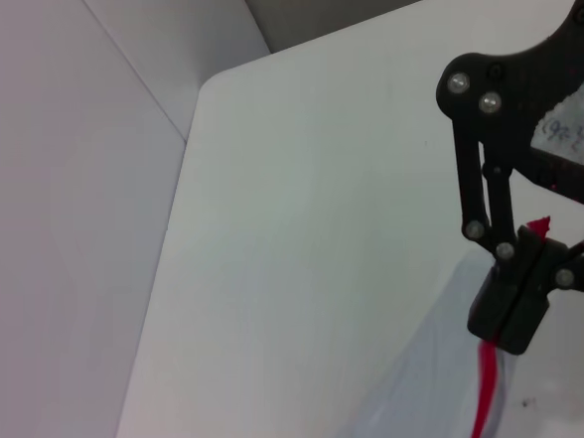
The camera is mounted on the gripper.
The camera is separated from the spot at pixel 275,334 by 47.1 cm.
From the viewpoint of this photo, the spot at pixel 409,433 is 37.9 cm away.
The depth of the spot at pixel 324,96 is 63.6 cm.
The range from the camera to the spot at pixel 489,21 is 59.4 cm.
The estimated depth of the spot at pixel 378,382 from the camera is 40.9 cm.
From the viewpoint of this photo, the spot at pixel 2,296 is 40.5 cm away.
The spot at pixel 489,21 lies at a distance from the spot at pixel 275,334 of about 36.9 cm.
